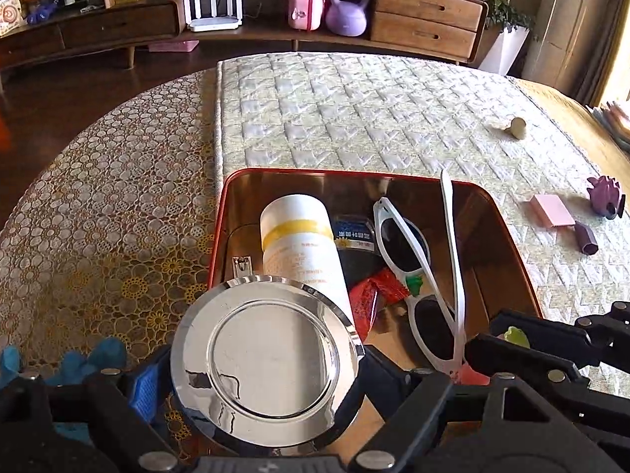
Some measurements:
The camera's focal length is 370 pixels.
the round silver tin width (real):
63mm.
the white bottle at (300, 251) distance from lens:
205mm.
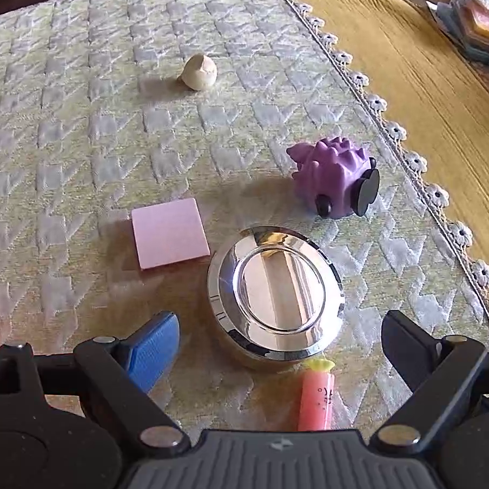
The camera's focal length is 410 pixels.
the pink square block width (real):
41mm.
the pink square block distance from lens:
237mm.
